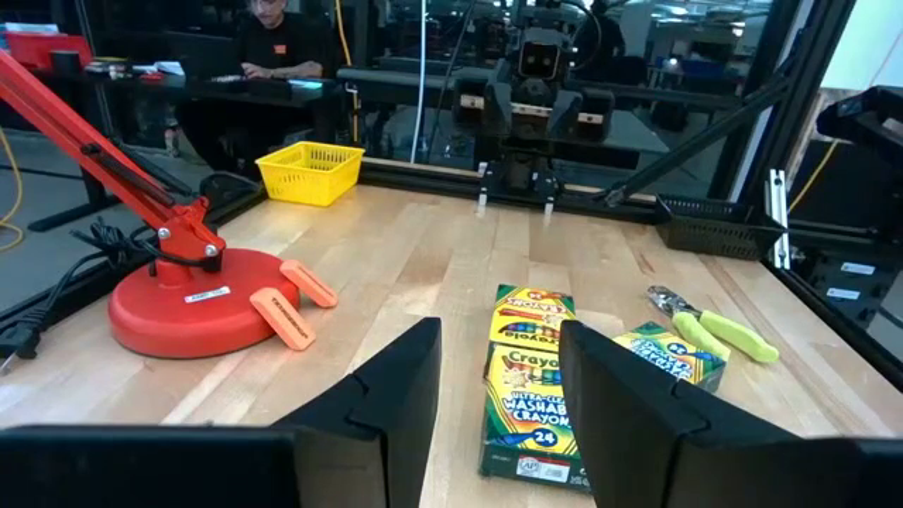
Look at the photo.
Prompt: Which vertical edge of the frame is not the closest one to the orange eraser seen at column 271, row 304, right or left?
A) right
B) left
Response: A) right

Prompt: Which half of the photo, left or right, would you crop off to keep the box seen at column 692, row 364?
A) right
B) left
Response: B) left

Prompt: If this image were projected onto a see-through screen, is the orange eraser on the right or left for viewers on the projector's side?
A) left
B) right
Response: A) left

